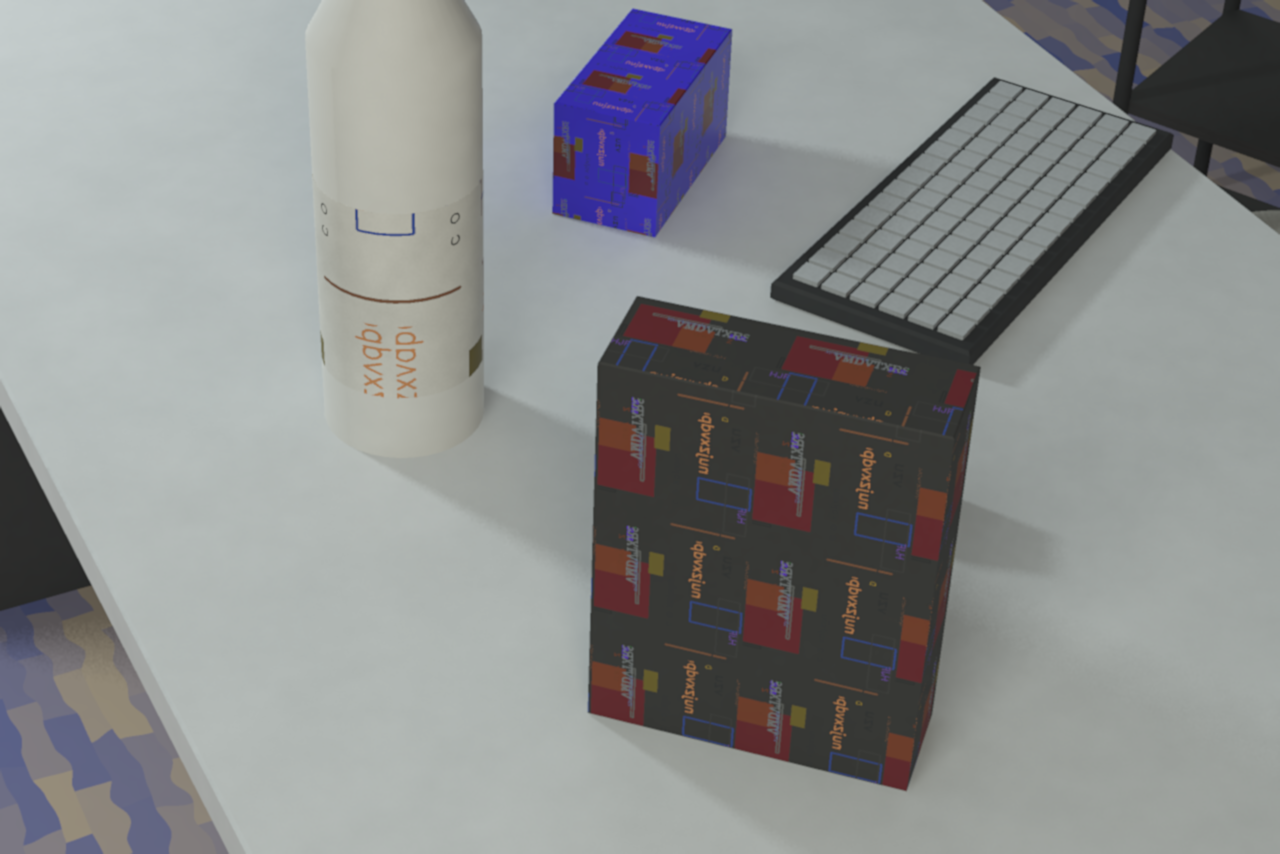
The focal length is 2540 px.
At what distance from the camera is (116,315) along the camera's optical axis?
1.47 m

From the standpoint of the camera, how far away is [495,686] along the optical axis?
4.038 ft

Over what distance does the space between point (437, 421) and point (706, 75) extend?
0.34 meters

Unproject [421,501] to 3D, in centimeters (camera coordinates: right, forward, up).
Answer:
(-11.5, 134.3, -3.9)

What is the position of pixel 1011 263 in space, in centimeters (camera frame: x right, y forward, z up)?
(22.1, 151.4, 9.7)

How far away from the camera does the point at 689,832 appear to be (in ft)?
3.80

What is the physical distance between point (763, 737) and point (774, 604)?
82 mm

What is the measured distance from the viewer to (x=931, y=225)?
5.068 ft

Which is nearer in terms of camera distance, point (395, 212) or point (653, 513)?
point (653, 513)

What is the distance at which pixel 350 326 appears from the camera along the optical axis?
1.33 m

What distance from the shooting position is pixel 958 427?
1.06 metres

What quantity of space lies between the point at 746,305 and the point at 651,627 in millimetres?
370

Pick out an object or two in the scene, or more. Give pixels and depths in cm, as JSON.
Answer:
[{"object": "box", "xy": [774, 537], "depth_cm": 111.9}]

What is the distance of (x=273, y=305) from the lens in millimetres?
1483

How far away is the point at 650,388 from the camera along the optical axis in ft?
3.58

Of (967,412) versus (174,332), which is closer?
(967,412)

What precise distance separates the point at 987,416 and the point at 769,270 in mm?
183

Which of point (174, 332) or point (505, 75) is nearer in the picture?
point (174, 332)
